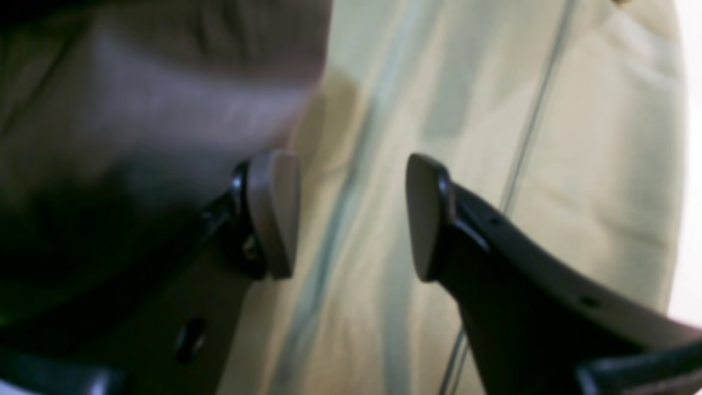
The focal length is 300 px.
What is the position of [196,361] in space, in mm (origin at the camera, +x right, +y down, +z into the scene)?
(-36, 37, 69)

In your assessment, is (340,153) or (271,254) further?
(340,153)

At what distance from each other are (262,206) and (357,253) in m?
0.126

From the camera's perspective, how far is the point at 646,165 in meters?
0.269

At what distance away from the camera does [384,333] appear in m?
0.200

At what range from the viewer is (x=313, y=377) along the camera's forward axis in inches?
7.36

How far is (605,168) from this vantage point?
263mm

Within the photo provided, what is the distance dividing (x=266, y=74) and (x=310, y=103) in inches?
1.32

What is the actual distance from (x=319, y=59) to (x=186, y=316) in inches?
7.43

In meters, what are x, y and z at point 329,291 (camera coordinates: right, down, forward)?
(-0.014, 0.061, 0.195)

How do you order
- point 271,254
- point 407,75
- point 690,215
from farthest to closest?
point 690,215 > point 407,75 > point 271,254

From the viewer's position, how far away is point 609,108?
27.1cm

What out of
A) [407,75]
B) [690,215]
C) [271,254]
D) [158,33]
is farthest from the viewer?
[690,215]

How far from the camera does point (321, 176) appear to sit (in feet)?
0.656

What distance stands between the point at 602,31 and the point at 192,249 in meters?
0.383

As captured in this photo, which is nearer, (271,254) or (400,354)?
(271,254)

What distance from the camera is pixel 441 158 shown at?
22.5cm

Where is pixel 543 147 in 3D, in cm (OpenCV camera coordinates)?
(16.1, -4.2, 25.0)

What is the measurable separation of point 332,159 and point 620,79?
28.7 cm

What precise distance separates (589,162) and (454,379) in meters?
0.215

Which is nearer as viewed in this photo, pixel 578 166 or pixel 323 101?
pixel 323 101

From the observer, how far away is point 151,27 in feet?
0.584

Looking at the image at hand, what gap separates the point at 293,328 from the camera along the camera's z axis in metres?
0.187
